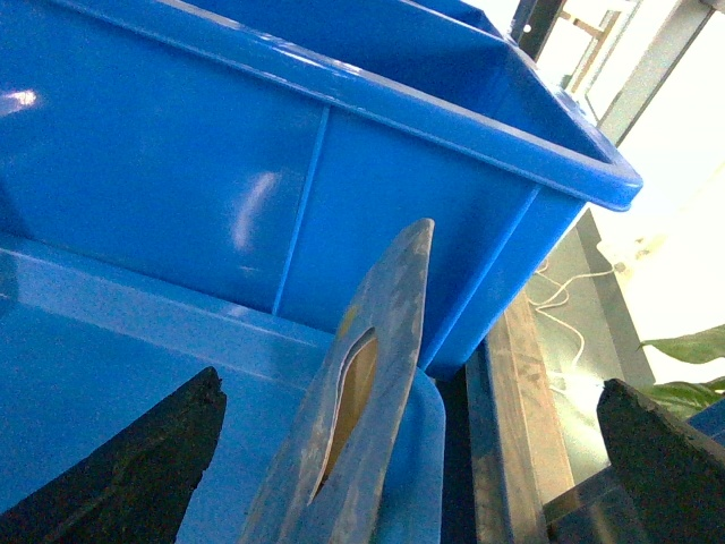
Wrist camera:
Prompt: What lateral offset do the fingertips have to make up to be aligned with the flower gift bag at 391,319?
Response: 0.4 cm to the left.

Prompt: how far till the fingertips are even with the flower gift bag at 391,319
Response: Close to 1.4 cm.

